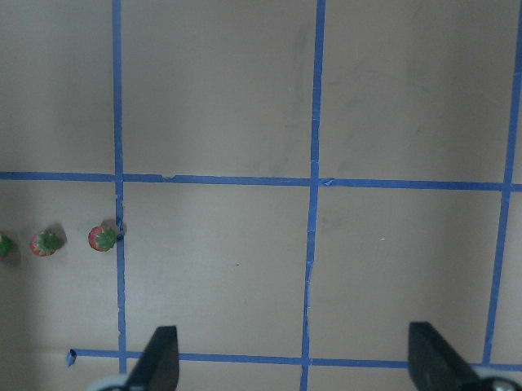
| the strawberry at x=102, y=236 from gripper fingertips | 0.356 metres |
